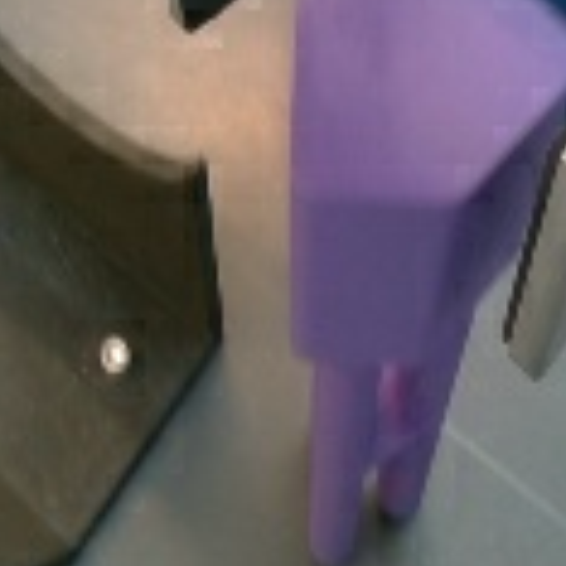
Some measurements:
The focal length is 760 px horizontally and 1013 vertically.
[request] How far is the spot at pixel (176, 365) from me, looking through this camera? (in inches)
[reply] Somewhere near 10.5 in.
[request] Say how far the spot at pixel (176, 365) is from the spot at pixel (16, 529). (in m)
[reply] Straight line: 0.065 m.
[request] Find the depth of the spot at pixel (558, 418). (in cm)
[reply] I'd say 26.2 cm.
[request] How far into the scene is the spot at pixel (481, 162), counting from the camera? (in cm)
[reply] It's 11.7 cm away.
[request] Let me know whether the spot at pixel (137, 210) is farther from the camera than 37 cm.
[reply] nope
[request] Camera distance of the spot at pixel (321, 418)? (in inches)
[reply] Maybe 7.2 in.
